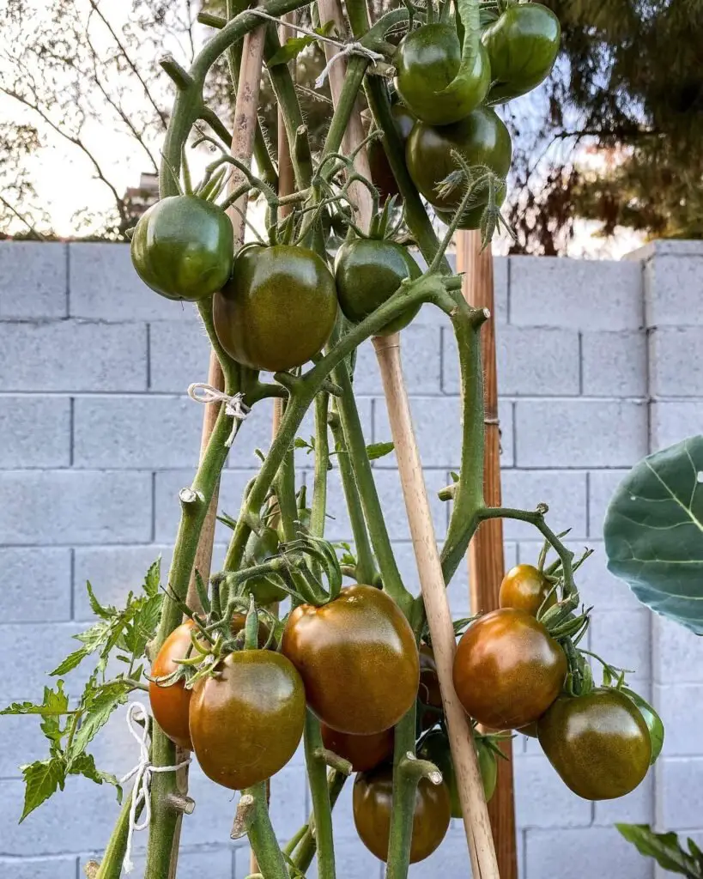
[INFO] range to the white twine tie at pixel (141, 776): 57 centimetres
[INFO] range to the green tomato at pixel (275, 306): 54 centimetres
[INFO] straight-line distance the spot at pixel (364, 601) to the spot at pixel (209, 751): 9 centimetres
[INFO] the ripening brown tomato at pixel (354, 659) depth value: 53 centimetres
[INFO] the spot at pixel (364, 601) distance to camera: 54 centimetres
